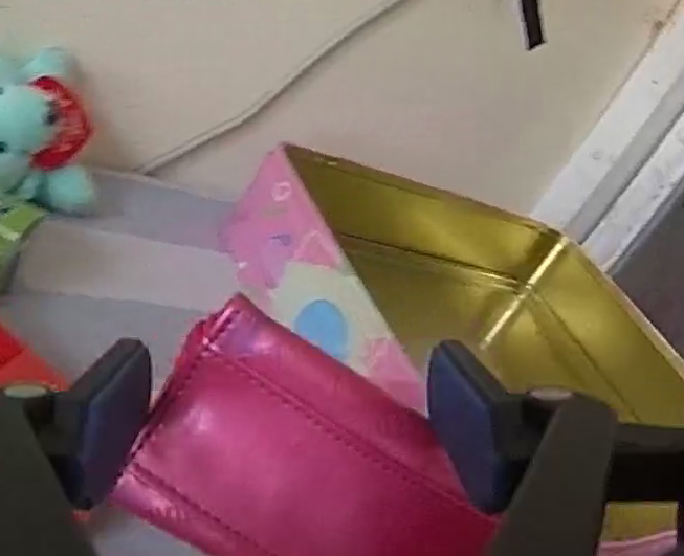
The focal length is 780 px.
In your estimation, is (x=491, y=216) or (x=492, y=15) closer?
(x=492, y=15)

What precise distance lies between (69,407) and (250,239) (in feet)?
1.183

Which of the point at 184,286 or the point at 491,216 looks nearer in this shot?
the point at 184,286

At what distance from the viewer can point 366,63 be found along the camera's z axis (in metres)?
0.530

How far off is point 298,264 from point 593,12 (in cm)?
37.3

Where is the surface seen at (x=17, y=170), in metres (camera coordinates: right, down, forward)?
(-0.163, -0.052, 0.366)

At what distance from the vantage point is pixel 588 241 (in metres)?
0.774

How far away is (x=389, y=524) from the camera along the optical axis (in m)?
0.138

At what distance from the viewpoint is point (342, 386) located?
143mm

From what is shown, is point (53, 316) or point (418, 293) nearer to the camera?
point (53, 316)

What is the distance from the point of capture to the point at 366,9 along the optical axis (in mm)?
495

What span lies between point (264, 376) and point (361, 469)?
2.4cm

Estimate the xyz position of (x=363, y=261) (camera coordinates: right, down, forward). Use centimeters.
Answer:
(1.6, -1.2, 56.5)

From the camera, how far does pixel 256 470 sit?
0.452ft

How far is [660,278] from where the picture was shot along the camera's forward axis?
0.729 meters

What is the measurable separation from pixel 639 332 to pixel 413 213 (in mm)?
203

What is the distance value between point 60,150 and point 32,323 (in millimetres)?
107

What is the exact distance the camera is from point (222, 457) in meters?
0.138

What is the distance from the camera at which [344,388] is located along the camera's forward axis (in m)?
0.143

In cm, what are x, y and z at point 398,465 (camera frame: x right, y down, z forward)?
(1.0, 3.4, 14.0)

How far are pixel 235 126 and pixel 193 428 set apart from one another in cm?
39.4

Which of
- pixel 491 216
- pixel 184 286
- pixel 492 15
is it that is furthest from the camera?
pixel 491 216

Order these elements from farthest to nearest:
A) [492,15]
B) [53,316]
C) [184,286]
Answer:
[492,15] → [184,286] → [53,316]
